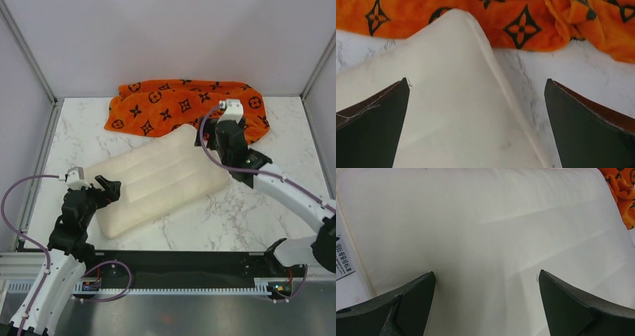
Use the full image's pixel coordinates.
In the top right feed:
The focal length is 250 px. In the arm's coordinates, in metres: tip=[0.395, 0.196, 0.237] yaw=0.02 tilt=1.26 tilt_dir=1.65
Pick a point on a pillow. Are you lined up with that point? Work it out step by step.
Pillow: at (449, 121)
Going straight down, the gripper lands at: (499, 118)
Gap right in the picture ≈ -0.060 m
Gap up in the picture ≈ -0.003 m
Picture right, in the arm's axes = (cos(yaw), sin(yaw)) = (cos(0.02), sin(0.02)) = (1.000, 0.020)
Picture up, in the arm's axes = (-sin(yaw), cos(yaw)) = (-0.020, 1.000)
Move = gap right × picture right + gap up × picture up = -0.060 × (1.000, 0.020) + (-0.003) × (-0.020, 1.000) = (-0.060, -0.004) m
New position = tip + move = (0.395, 0.196) + (-0.060, -0.004) = (0.335, 0.192) m
Distance to move = √((-0.060)² + (-0.004)²) = 0.060 m
Lined up (within 0.02 m)? 0.060 ≥ 0.02, so no
